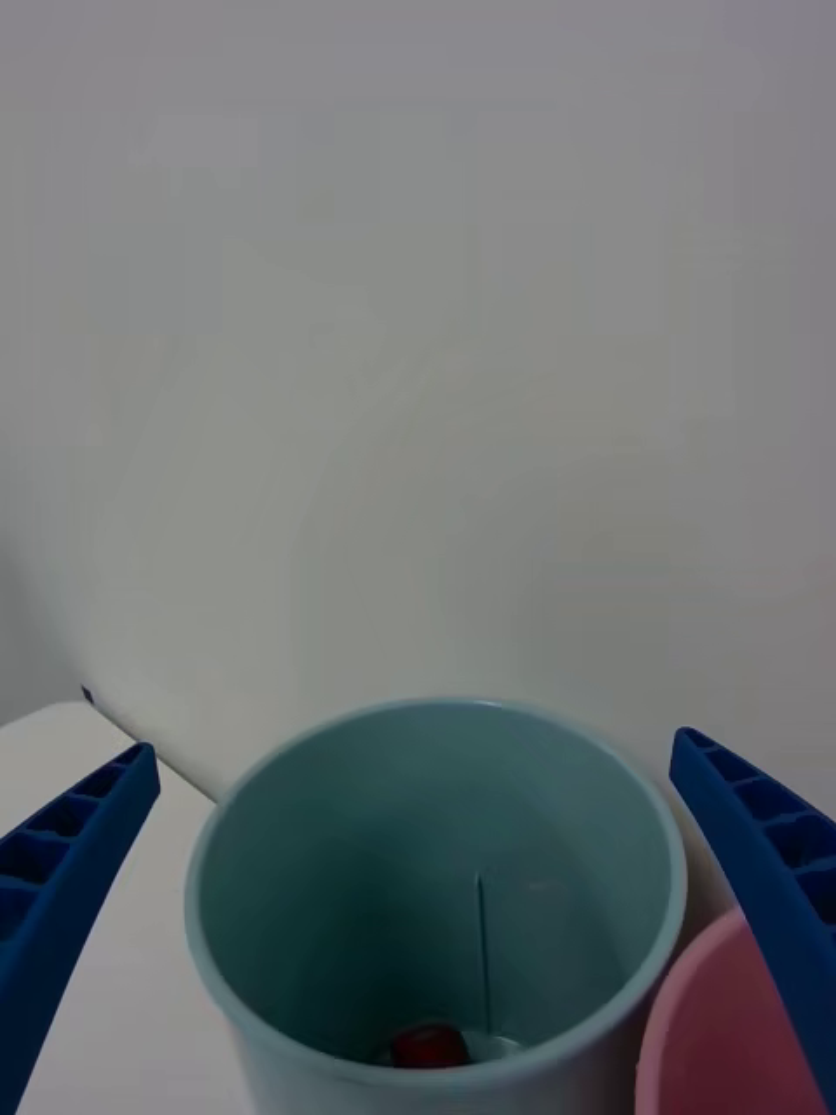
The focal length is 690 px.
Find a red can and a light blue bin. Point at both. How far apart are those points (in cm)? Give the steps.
Red can: at (424, 1047), depth ~ 35.4 cm
Light blue bin: at (262, 978), depth ~ 27.0 cm
Offset in the image plane ~ 11.1 cm
Depth offset = 35.4 - 27.0 = 8.4 cm
Total distance = sqrt(offset in the image plane**2 + depth offset**2) = sqrt(11.1**2 + 8.4**2) = 13.9 cm
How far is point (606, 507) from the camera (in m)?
0.25
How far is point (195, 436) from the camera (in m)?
0.42
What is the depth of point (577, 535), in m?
0.26
